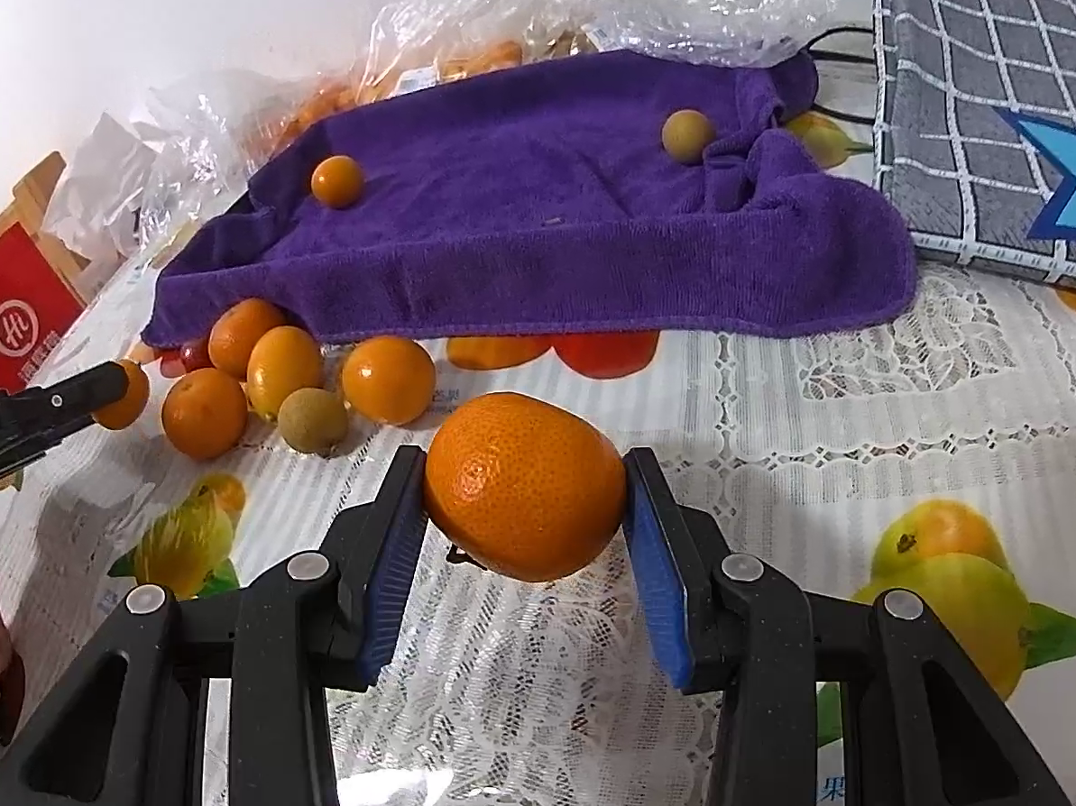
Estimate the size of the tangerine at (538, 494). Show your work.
True size ≈ 4.1 cm
Edges: (428, 452), (620, 525)
Apparent size = √((620 - 428)² + (525 - 452)²) = 205 px
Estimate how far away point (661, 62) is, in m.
0.306
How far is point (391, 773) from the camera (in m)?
0.101
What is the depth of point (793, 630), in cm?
6.1
